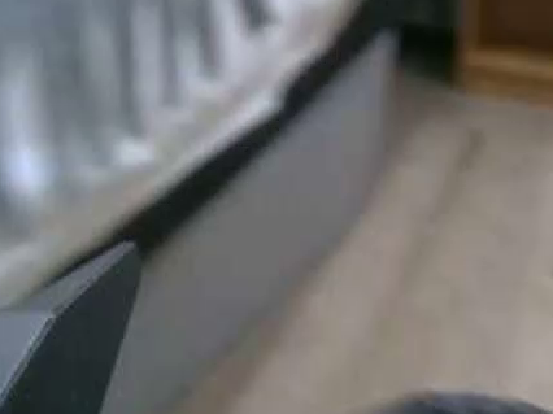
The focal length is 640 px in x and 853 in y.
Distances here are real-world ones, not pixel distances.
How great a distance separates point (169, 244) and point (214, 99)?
0.166 meters

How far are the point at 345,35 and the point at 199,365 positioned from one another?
487 mm

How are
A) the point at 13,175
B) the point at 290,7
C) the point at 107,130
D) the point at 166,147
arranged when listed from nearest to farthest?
the point at 13,175 < the point at 107,130 < the point at 166,147 < the point at 290,7

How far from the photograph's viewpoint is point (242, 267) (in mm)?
853

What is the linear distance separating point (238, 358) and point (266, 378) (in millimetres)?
51

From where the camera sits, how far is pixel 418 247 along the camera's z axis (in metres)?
1.058

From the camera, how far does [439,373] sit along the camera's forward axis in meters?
0.812

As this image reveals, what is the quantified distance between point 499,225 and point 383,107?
1.015 ft

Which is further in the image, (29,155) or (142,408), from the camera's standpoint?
(142,408)

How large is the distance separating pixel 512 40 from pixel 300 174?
3.383 ft

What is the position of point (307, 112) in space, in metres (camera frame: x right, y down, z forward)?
(0.047, -0.103, 0.945)

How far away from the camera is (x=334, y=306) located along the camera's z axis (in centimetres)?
93.6

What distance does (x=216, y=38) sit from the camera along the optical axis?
588 mm

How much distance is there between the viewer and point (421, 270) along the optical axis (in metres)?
1.002

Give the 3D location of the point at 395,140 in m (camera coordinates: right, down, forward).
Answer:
(0.263, -0.109, 1.394)

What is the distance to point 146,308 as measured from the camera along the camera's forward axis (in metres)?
0.711

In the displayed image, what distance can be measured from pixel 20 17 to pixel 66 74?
40 millimetres

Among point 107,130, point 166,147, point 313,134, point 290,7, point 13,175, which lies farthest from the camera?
point 313,134

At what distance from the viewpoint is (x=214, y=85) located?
0.602 metres

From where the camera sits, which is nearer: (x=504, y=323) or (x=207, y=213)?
(x=207, y=213)

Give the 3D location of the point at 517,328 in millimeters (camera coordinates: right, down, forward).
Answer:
(345, 131, 879)

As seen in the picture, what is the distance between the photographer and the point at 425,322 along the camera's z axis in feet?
2.950

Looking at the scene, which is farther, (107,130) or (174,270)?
(174,270)
